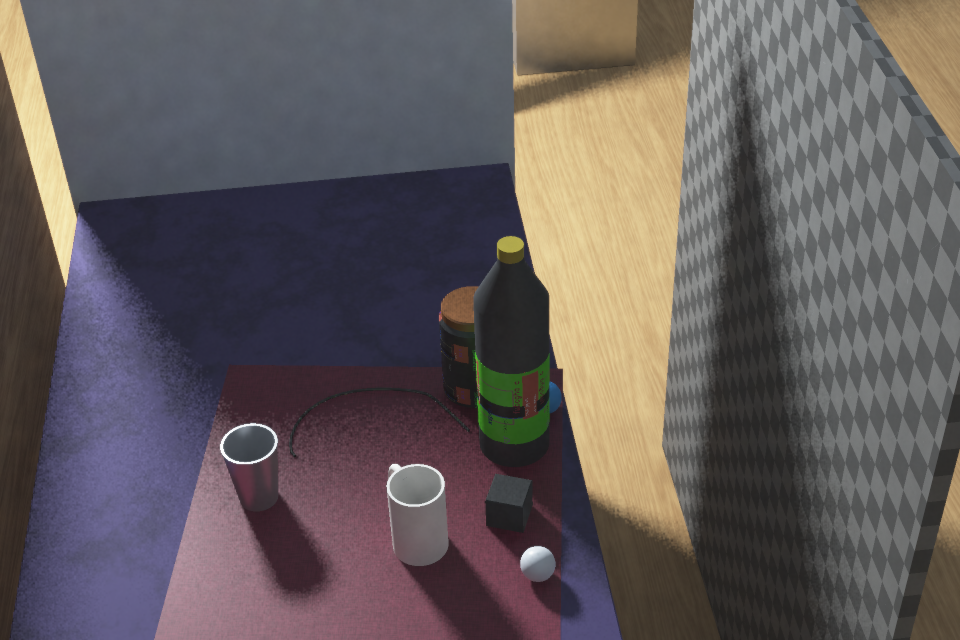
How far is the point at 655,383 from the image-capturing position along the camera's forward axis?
2902 mm

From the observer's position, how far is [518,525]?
5.523ft

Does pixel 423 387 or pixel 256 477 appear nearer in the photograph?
pixel 256 477

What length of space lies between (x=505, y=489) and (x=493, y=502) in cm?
2.4

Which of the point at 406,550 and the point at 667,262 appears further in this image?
the point at 667,262

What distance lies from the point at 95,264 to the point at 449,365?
2.028 ft

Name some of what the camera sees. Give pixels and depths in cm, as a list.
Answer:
- ball [537, 564]: 160.9 cm
- cup [252, 464]: 166.5 cm

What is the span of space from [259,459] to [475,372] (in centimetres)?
30.2

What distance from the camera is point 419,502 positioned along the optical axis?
1.679 m

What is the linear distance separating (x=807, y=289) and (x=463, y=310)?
419 millimetres

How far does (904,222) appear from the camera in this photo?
4.603ft

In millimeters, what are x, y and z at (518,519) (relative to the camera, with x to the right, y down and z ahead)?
(45, 232, 1676)

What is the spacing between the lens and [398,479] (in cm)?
164.2

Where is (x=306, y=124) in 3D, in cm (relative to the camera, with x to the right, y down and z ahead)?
(-26.4, -29.8, 219.2)

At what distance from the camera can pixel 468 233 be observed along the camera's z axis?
2142 millimetres

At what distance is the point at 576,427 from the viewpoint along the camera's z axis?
9.230 feet

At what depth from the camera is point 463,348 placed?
1783 mm

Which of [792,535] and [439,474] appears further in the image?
[792,535]
